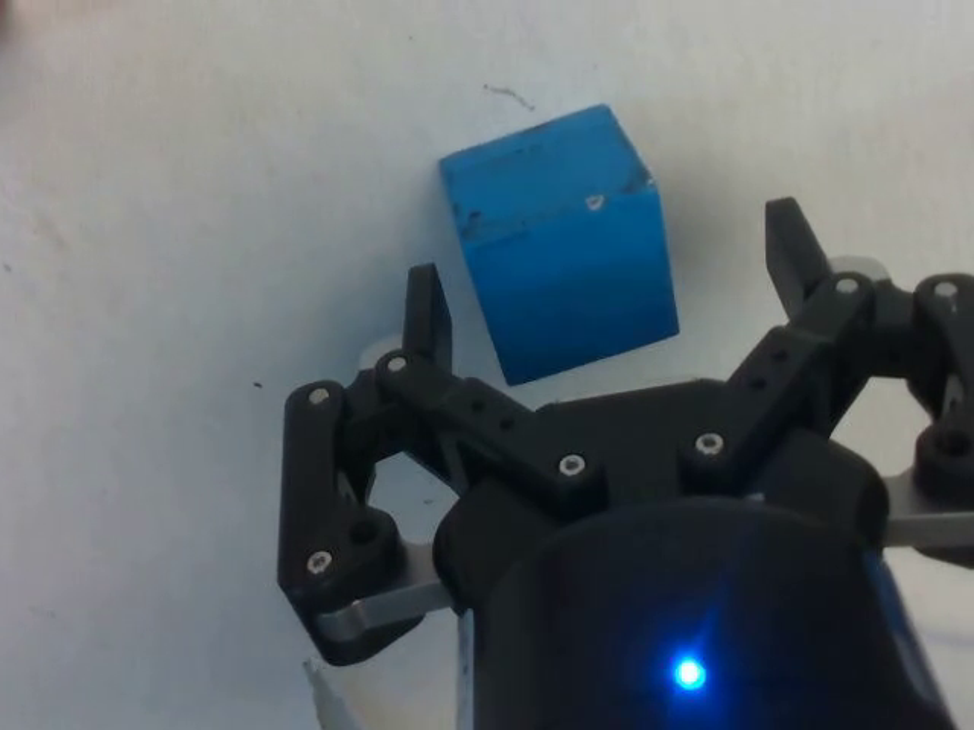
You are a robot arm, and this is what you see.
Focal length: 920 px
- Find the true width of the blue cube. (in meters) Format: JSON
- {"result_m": 0.049}
